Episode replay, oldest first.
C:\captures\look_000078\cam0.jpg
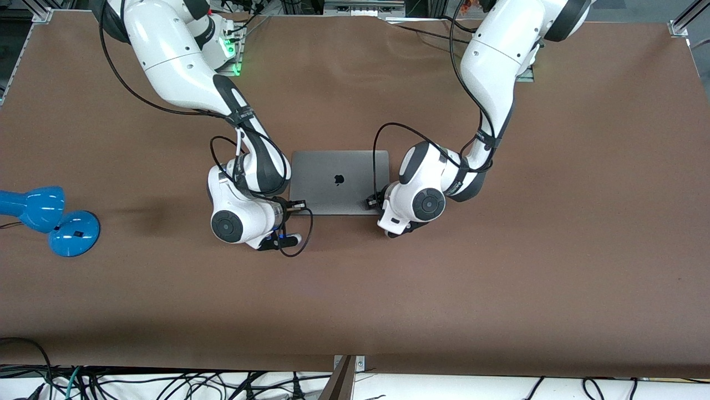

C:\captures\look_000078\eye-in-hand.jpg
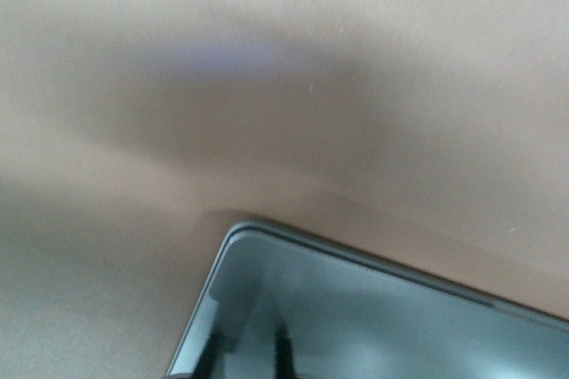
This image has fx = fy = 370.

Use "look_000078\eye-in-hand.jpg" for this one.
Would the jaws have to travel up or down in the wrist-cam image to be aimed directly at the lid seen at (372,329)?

Up.

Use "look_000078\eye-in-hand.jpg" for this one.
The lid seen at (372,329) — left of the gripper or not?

Nope.

